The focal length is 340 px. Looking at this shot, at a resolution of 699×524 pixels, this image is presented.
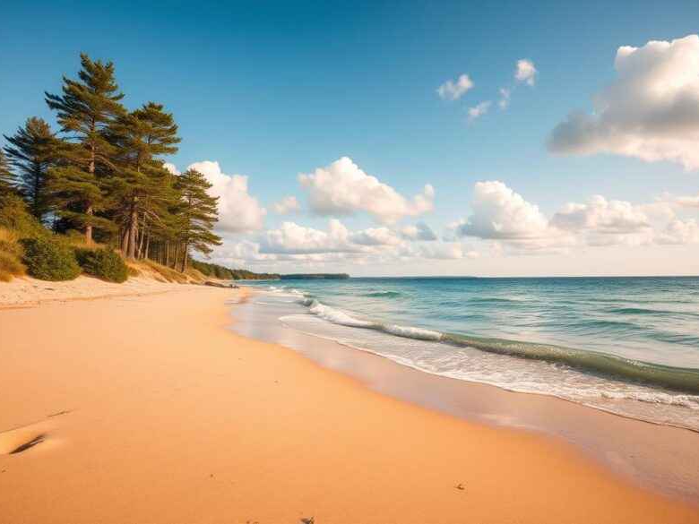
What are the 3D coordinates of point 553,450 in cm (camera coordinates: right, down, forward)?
(206, 190, 337)

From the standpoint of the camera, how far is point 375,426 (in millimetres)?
3692

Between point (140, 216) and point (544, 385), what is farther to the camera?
point (140, 216)

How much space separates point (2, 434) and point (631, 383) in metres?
8.62

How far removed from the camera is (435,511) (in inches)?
89.1

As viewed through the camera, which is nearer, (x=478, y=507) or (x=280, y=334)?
(x=478, y=507)

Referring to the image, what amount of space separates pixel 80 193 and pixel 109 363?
2655cm

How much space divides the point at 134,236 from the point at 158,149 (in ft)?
25.2

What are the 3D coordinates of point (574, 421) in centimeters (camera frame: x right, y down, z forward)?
(284, 201, 420)

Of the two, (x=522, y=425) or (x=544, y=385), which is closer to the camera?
(x=522, y=425)

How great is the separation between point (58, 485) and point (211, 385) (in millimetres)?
2448

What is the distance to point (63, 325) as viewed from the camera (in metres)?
8.45

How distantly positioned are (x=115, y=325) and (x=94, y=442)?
7.21m

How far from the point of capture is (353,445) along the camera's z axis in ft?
10.5

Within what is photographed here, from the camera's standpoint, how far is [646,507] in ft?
8.20

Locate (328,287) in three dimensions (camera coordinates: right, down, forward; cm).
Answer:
(-413, 533, 6824)

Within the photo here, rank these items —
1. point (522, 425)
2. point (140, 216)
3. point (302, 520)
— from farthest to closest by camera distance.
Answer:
point (140, 216)
point (522, 425)
point (302, 520)

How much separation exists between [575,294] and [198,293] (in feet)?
117

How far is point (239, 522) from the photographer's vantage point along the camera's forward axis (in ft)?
6.61

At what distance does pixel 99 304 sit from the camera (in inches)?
521

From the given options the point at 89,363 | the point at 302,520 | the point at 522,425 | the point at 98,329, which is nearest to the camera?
the point at 302,520

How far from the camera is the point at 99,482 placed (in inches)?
92.8

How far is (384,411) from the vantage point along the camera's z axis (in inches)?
166
